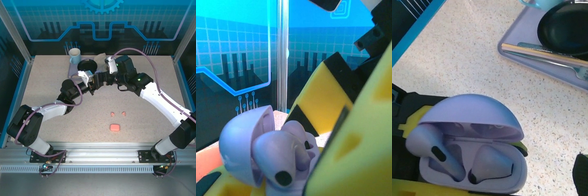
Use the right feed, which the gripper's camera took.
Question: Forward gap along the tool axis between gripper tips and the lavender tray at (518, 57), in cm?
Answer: Around 37.5 cm

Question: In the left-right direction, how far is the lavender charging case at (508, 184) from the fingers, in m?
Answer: Right: 0.011 m

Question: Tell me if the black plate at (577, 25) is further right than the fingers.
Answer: Yes

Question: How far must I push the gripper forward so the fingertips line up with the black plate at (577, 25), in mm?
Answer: Around 372 mm

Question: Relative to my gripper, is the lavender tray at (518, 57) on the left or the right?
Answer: Right

